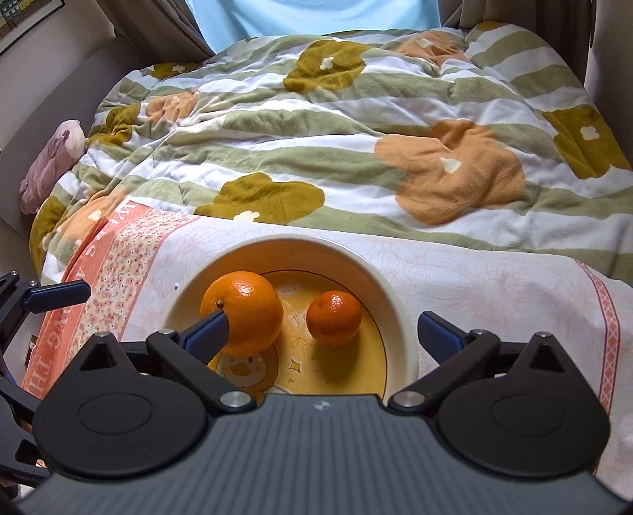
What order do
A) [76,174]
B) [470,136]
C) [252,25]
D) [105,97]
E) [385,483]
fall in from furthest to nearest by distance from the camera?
[252,25]
[105,97]
[76,174]
[470,136]
[385,483]

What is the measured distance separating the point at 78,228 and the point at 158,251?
0.66m

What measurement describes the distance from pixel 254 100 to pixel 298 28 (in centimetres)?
68.2

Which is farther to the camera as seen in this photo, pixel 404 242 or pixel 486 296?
pixel 404 242

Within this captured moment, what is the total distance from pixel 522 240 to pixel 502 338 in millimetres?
291

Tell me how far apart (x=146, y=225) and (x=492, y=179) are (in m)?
0.56

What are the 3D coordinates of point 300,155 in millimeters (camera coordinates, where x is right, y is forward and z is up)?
(-41, 590, 181)

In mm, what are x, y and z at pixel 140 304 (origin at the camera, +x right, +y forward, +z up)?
(-200, 280, -68)

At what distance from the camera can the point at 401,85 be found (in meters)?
0.57

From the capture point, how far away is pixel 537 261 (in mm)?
211

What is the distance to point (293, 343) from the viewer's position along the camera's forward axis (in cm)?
21.3

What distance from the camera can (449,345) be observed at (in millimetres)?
98

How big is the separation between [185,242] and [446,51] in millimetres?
888

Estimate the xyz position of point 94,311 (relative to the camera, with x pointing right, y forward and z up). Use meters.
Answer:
(-0.296, 0.295, -0.089)

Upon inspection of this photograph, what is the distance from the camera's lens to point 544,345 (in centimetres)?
6.9

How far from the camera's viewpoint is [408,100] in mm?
567

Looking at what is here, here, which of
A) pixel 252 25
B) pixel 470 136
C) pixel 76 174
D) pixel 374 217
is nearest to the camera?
pixel 374 217

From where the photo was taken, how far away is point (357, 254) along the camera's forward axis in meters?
0.20

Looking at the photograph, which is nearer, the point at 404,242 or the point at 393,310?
the point at 393,310

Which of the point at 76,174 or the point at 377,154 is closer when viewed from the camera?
the point at 377,154

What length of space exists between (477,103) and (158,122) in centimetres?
98.1

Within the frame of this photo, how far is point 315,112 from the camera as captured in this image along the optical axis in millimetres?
652

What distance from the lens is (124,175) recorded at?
0.82m
